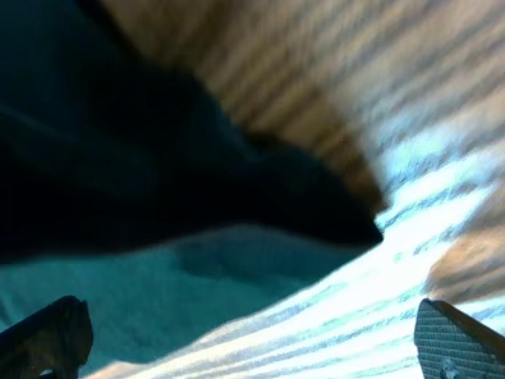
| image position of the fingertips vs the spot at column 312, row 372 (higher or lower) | higher |
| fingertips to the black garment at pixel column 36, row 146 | 8.0 cm |
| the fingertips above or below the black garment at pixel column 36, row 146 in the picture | below |
